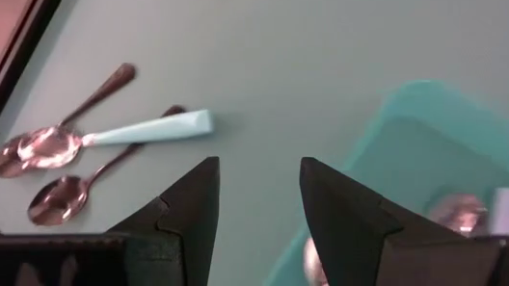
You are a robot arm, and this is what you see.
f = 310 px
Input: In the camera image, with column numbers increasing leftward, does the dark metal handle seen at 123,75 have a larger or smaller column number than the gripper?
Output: Larger.
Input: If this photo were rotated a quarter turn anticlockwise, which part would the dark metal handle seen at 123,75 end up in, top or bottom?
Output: Bottom.
